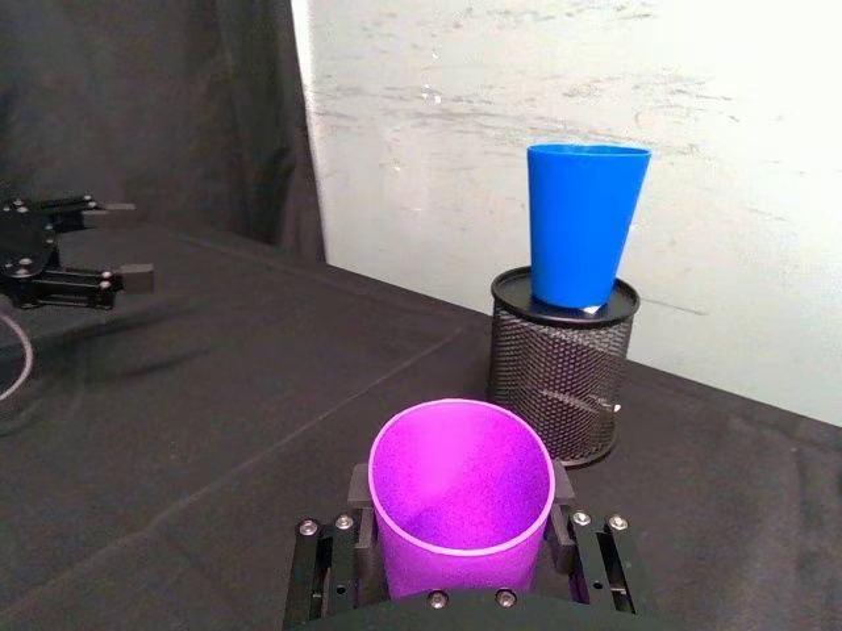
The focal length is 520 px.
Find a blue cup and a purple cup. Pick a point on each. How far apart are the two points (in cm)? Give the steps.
Blue cup: pixel (583, 184), depth ≈ 25.0 cm
Purple cup: pixel (461, 472), depth ≈ 17.2 cm
Offset in the image plane ≈ 13.3 cm
Depth offset = 25.0 − 17.2 = 7.8 cm
Distance = √(offset in the image plane² + depth offset²) = √(13.3² + 7.8²) = 15.4 cm
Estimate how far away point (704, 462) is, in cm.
31.2
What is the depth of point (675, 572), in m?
0.241
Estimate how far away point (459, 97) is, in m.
0.759
